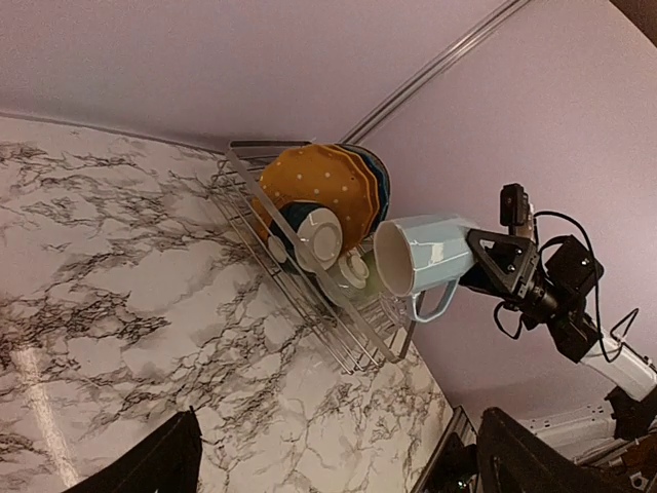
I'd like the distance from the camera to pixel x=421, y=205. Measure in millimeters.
816mm.
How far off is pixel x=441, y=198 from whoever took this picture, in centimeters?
78.9cm.
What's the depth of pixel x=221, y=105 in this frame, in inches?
22.0in.
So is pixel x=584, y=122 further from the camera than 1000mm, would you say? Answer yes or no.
No.
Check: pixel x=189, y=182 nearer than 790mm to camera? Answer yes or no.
Yes.
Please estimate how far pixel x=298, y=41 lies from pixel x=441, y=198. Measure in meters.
0.478m.
